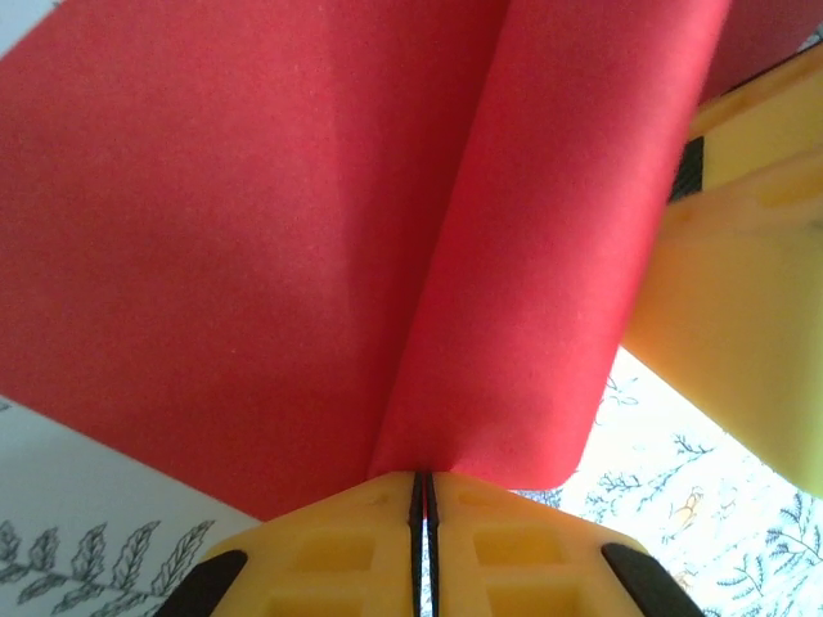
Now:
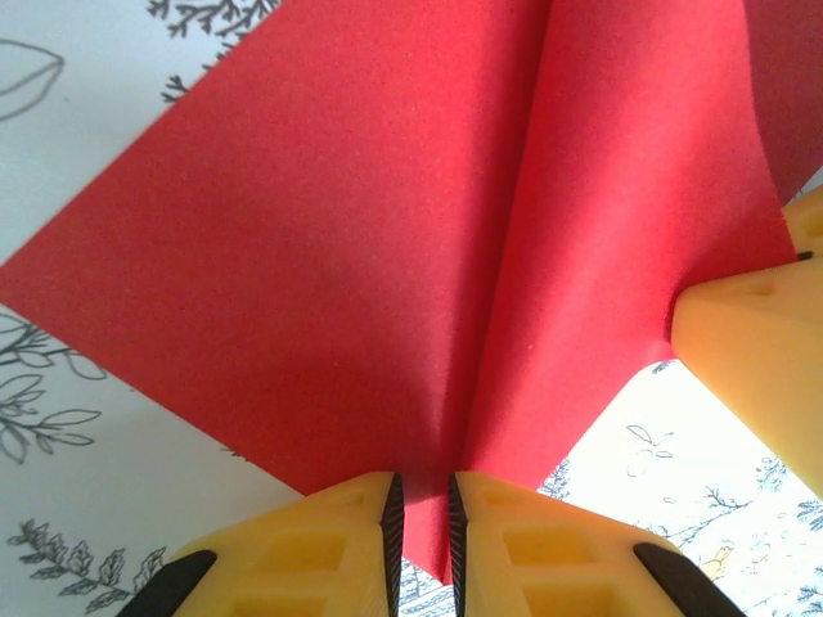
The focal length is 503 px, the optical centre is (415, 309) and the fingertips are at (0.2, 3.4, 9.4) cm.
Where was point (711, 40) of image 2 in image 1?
out of view
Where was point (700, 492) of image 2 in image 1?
[667, 439]
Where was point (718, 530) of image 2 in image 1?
[687, 476]
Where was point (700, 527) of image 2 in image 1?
[669, 474]
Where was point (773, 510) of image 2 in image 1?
[738, 454]
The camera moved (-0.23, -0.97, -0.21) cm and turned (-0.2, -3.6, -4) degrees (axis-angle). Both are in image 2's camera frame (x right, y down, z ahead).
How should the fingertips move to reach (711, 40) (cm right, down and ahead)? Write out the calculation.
Match in image 1: out of view, so can't triangulate
Depth by eye ~ 8.1 cm
Right of the camera = (x - centre x) * depth / focal length = (711 - 415) * 8.1 / 503 = 4.8 cm
Down from the camera = (y - centre y) * depth / focal length = (40 - 309) * 8.1 / 503 = -4.3 cm
Offset = (right, down, depth) - fingertips = (4.8, -4.3, 8.1) - (0.2, 3.4, 9.4) = (4.6, -7.7, -1.3) cm
Between the fingers? no
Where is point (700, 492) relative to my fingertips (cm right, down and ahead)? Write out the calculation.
Match in image 1: (667, 439)
Lens distortion: small
Without the rotation = (667, 439) rotated by (0.2, 3.6, 4) degrees = (697, 460)
Parallax in y = 460 - 492 = -32 px
Pixels from centre = 460 - 309 = 151 px
Depth = (focal length * move down - pixels from centre * move ahead) / parallax = (503 * (-0.97) - 151 * (-0.21)) / (-32) = (-487.91 - (-31.71)) / (-32) = -456.2 / (-32) = 14.3 cm
Right of the camera = (x - centre x) * depth / focal length = (700 - 415) * 14.3 / 503 = 8.1 cm
Down from the camera = (y - centre y) * depth / focal length = (492 - 309) * 14.3 / 503 = 5.2 cm
Offset = (right, down, depth) - fingertips = (8.1, 5.2, 14.3) - (0.2, 3.4, 9.4) = (7.9, 1.8, 4.9) cm
Between the fingers? no
